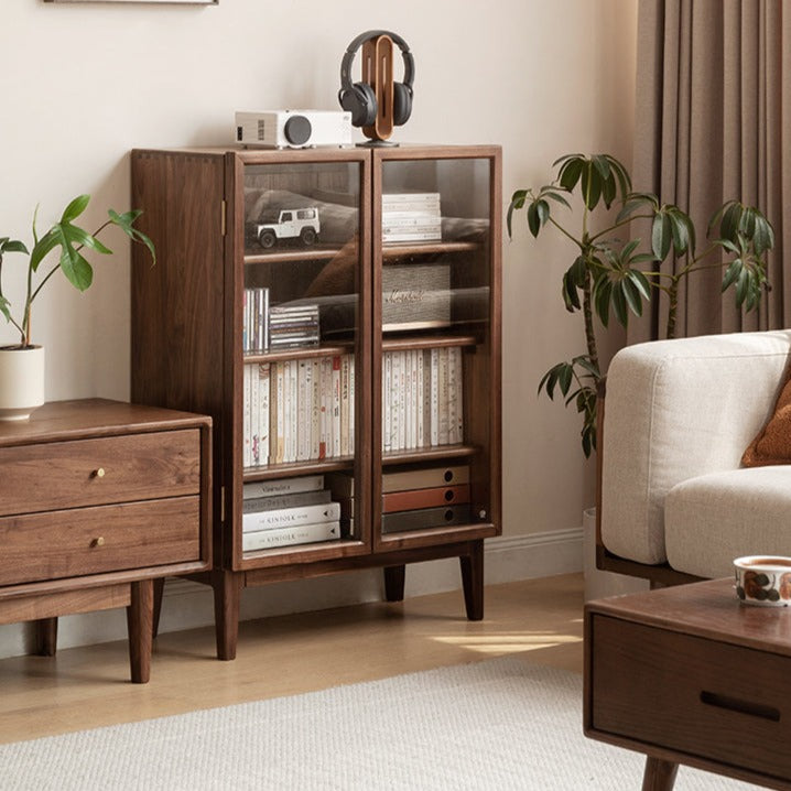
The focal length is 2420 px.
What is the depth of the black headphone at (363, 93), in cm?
571.6
